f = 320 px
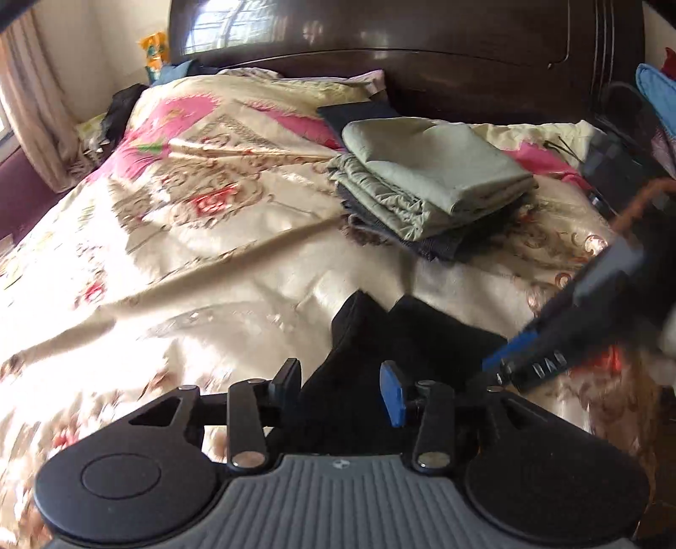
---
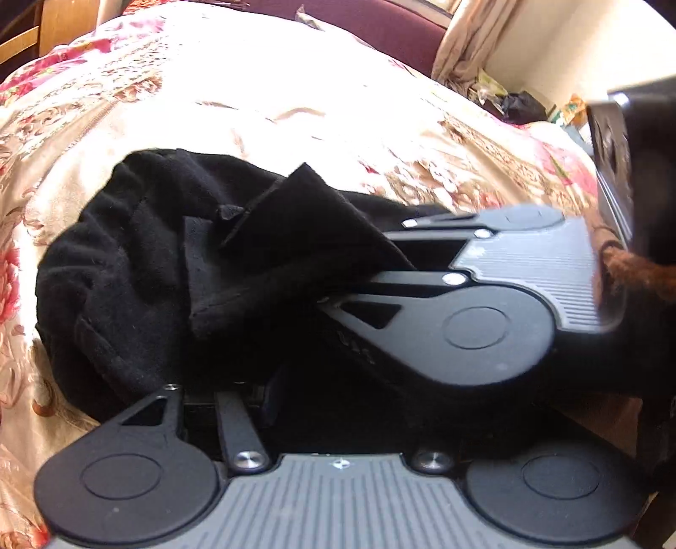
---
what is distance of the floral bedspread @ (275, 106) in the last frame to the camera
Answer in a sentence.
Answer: The floral bedspread @ (275, 106) in the last frame lies at roughly 32.1 cm from the camera.
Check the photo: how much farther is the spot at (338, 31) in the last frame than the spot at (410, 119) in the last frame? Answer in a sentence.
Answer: Subtracting the depth of the spot at (410, 119) in the last frame from that of the spot at (338, 31) in the last frame gives 82.3 cm.
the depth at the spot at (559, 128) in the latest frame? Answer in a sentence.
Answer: Along the camera's viewing axis, the spot at (559, 128) in the latest frame is 107.1 cm out.
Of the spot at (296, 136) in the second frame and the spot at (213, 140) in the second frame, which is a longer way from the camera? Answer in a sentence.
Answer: Comparing the spot at (213, 140) in the second frame and the spot at (296, 136) in the second frame, the more distant object is the spot at (296, 136) in the second frame.
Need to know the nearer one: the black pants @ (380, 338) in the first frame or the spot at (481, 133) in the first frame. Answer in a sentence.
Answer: Of the black pants @ (380, 338) in the first frame and the spot at (481, 133) in the first frame, the one in front from the camera's view is the black pants @ (380, 338) in the first frame.
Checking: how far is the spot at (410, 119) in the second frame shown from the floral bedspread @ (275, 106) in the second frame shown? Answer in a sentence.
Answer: The distance of the spot at (410, 119) in the second frame shown from the floral bedspread @ (275, 106) in the second frame shown is about 30.3 cm.
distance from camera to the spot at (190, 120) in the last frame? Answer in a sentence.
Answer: Relative to the camera, the spot at (190, 120) in the last frame sits at a depth of 25.4 cm.
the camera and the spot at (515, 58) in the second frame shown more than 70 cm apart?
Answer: yes
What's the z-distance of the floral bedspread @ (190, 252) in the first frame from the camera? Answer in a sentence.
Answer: From the lens, the floral bedspread @ (190, 252) in the first frame is about 38.8 cm away.
